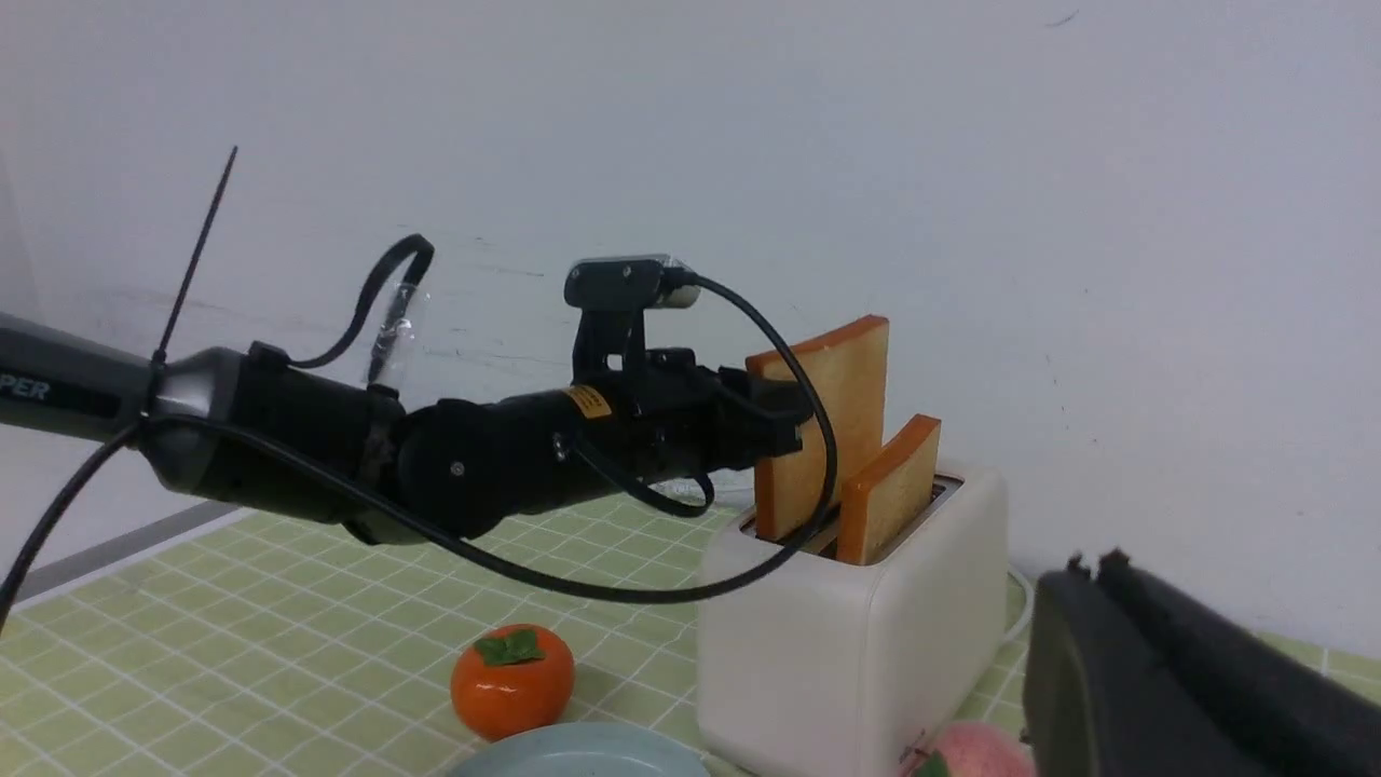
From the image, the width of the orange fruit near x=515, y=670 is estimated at 0.08 m.
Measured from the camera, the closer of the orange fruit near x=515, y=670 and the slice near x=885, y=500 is the slice.
